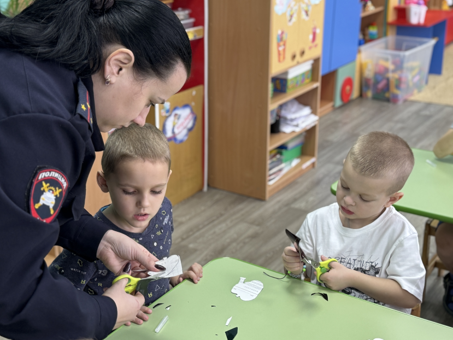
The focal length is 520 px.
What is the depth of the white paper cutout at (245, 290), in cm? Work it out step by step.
Opposite edges: (257, 280), (242, 300)
True size ~ 6.1 cm
Size in pixels = sqrt((257 - 242)**2 + (300 - 280)**2) = 25 px
Depth = focal length * true size / size in pixels = 520 * 6.1 / 25 = 126.9 cm
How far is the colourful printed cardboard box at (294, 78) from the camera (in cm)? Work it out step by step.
Opposite edges: (273, 87), (312, 69)
True size ~ 27.8 cm
Size in pixels = sqrt((312 - 273)**2 + (87 - 69)**2) = 43 px
Depth = focal length * true size / size in pixels = 520 * 27.8 / 43 = 336.2 cm
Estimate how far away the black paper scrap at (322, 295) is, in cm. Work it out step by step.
Opposite edges: (311, 294), (328, 300)
True size ~ 4.2 cm
Size in pixels = sqrt((328 - 311)**2 + (300 - 294)**2) = 18 px
Depth = focal length * true size / size in pixels = 520 * 4.2 / 18 = 121.3 cm
